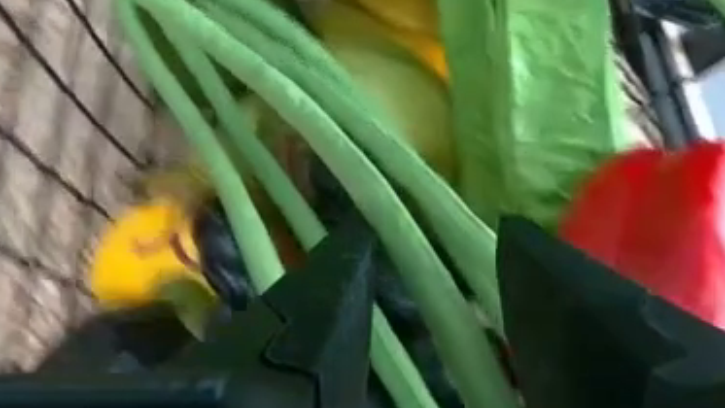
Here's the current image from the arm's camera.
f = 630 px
- Which side should the gripper move toward to increase its distance from the red pepper?
= left
- Would the fingertips overshoot the level of the red pepper were the gripper moved 1.4 cm forward along its axis?
= no
